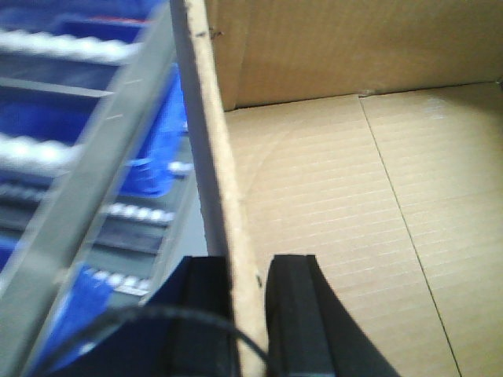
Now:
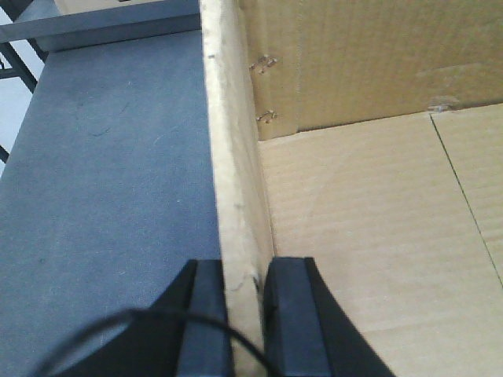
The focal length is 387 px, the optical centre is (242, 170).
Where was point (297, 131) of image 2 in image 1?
[235, 108]
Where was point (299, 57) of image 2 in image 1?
[246, 33]
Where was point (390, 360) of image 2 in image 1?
hidden
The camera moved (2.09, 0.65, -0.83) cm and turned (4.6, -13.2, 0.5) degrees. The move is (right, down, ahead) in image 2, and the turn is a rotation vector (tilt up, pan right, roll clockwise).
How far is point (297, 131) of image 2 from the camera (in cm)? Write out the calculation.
In image 1: (235, 108)
Lens distortion: small
Corrected for the turn = (235, 108) rotated by (-4.6, 13.2, -0.5) degrees = (325, 138)
Parallax in x = 325 - 297 = 28 px
Pixels from centre = 325 - 242 = 83 px
Depth = (focal length · move right - pixels from centre · move ahead) / parallax = (387 · 2.09 - 83 · (-0.83)) / 28 = (808.83 - (-68.89)) / 28 = 877.72 / 28 = 31.3 cm
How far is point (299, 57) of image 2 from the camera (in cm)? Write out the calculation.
In image 1: (246, 33)
Lens distortion: small
Corrected for the turn = (246, 33) rotated by (-4.6, 13.2, -0.5) degrees = (335, 63)
Parallax in x = 335 - 299 = 36 px
Pixels from centre = 335 - 242 = 93 px
Depth = (focal length · move right - pixels from centre · move ahead) / parallax = (387 · 2.09 - 93 · (-0.83)) / 36 = (808.83 - (-77.19)) / 36 = 886.02 / 36 = 24.6 cm
